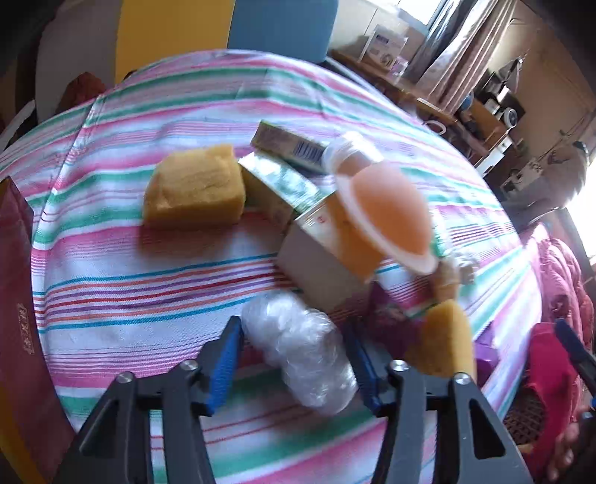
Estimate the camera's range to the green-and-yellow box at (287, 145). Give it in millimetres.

172 millimetres

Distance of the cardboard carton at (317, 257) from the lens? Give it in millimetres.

127 millimetres

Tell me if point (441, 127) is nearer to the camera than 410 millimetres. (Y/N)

N

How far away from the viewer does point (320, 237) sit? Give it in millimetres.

121 millimetres

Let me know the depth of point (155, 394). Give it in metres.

0.060 metres

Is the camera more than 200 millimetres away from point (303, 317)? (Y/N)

N

